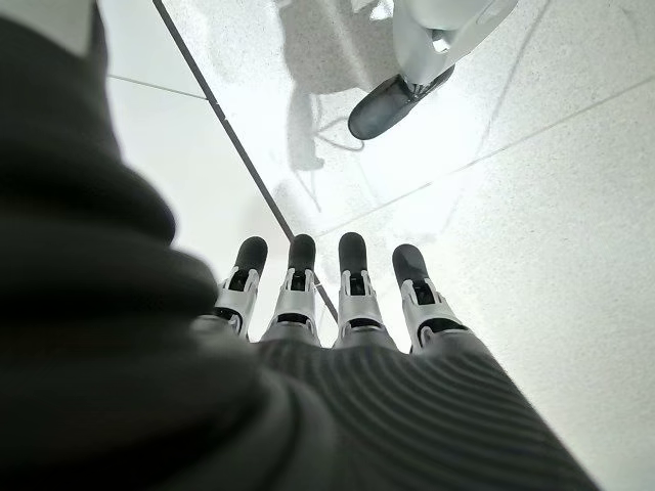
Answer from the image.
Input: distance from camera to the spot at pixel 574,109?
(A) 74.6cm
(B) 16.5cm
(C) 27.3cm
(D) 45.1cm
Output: D
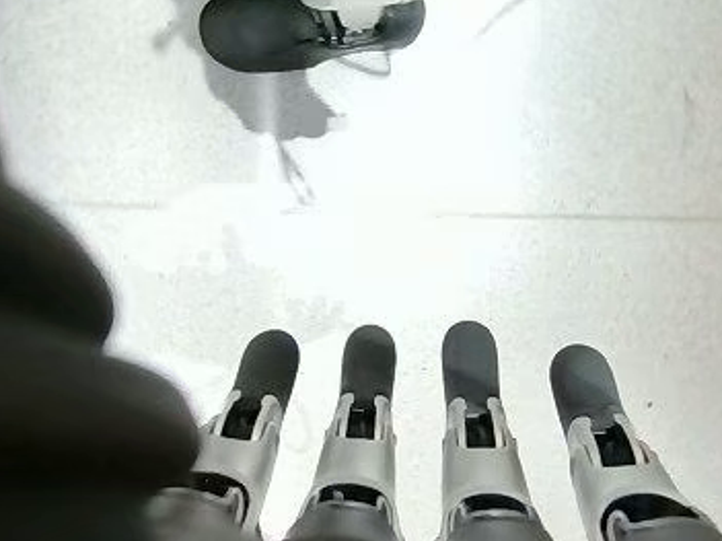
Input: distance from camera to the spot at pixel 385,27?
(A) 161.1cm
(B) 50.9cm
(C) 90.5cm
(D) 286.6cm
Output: B
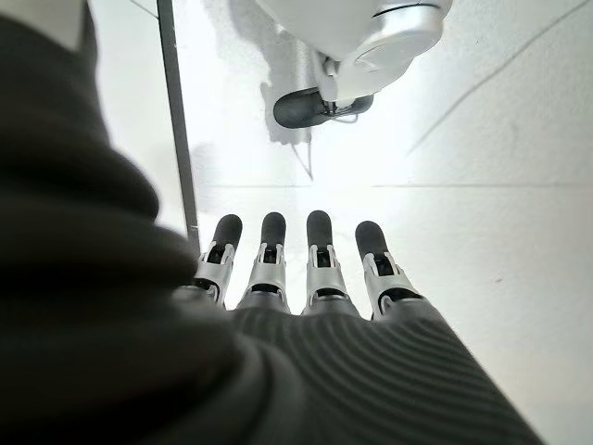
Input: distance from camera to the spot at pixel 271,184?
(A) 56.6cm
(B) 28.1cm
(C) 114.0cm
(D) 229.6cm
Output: A
